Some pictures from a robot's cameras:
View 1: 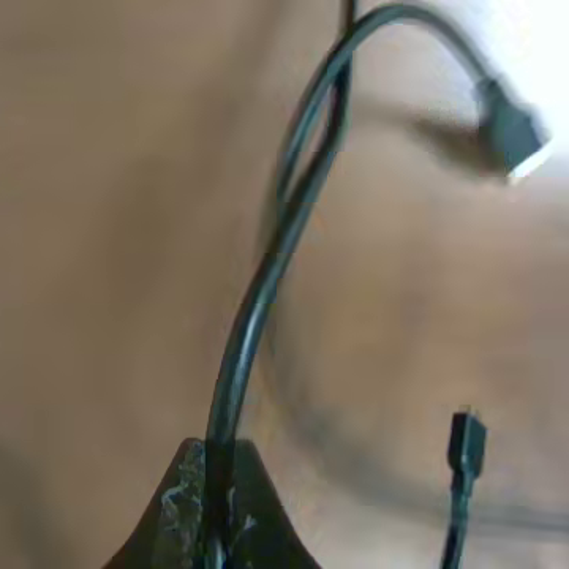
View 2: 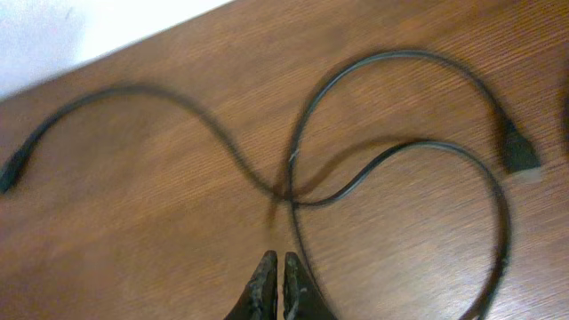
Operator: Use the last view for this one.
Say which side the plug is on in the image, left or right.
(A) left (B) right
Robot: (B) right
